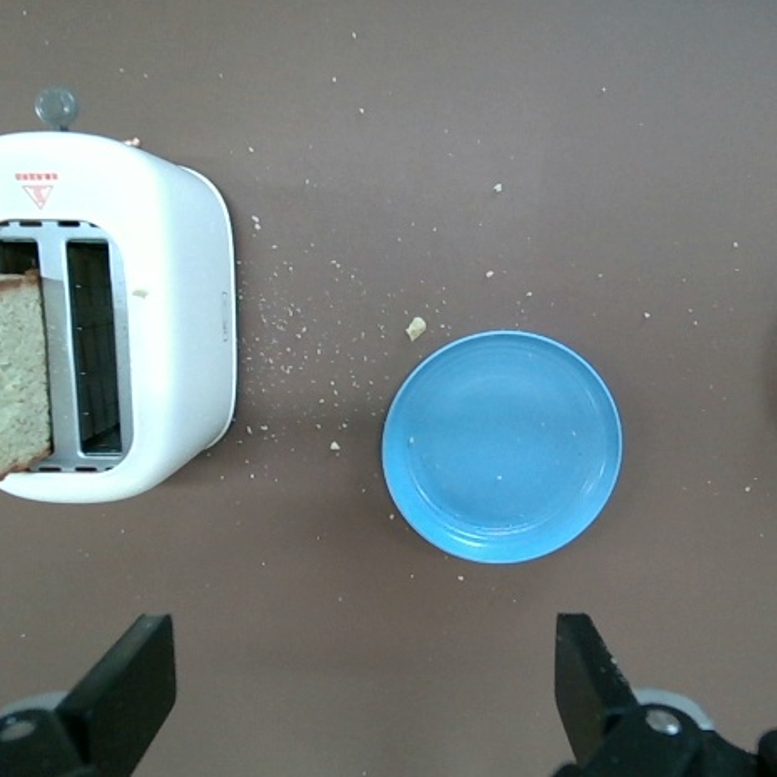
<question>Tell me the width of the blue plate in the real world.</question>
<answer>About 0.197m.</answer>
<question>Which is the more distant of the blue plate and the toaster?</question>
<answer>The blue plate.</answer>
